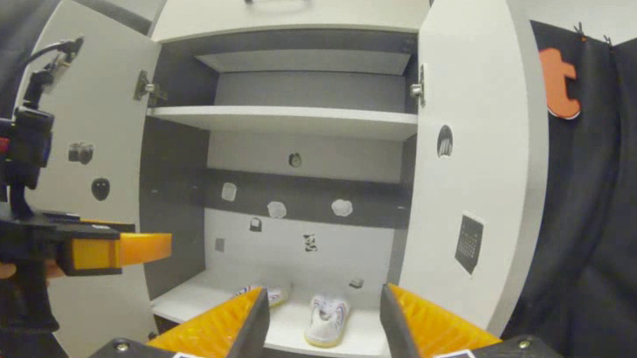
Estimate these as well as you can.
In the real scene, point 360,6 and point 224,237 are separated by 68 cm, point to point.
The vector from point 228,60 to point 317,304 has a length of 66 cm.
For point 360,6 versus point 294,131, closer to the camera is point 360,6.
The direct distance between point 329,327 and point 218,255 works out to 39 cm.
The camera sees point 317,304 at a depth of 59 cm.
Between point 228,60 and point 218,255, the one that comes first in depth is point 228,60.
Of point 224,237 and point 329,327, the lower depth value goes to point 329,327.
